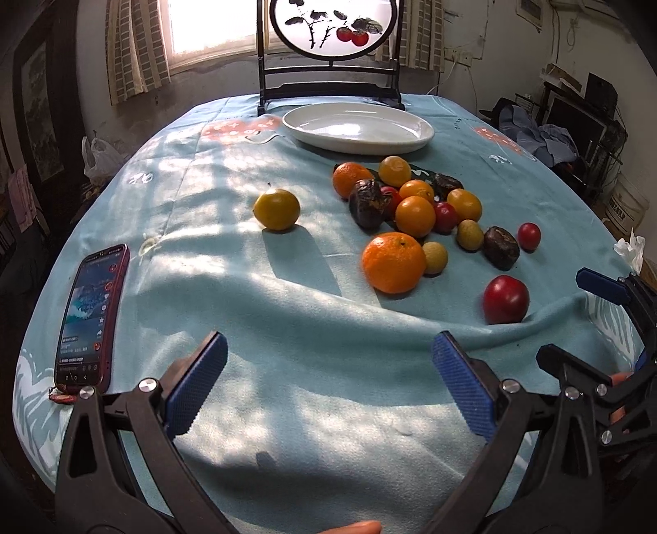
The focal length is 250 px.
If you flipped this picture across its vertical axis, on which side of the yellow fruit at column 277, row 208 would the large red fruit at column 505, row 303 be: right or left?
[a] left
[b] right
a
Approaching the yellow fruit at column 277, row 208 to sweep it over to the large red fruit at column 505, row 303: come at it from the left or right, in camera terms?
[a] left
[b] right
a
